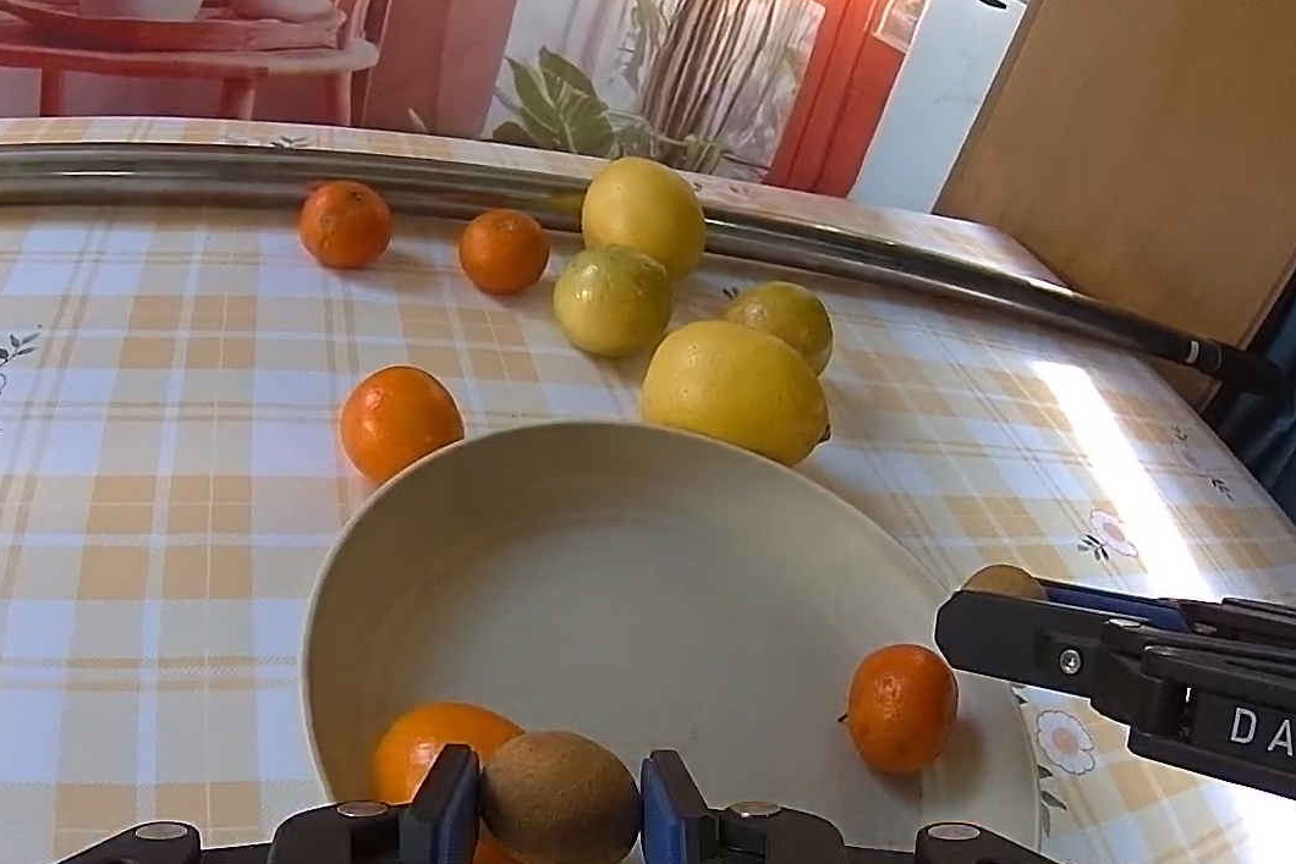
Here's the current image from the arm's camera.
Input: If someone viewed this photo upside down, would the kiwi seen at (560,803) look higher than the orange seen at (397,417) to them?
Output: yes
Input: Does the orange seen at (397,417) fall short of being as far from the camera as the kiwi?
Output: no
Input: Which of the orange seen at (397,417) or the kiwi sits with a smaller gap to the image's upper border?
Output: the orange
